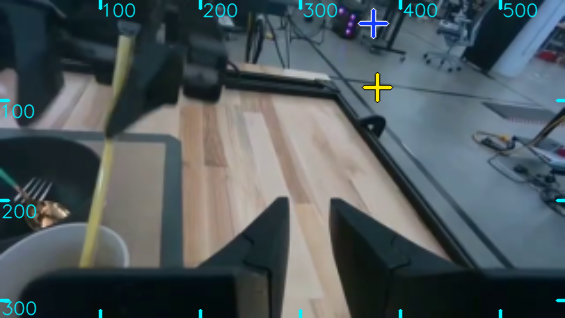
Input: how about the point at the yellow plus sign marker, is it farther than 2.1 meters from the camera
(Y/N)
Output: Y
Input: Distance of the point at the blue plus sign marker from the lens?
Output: 5.44 meters
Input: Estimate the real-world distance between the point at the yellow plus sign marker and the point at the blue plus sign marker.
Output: 2.40 meters
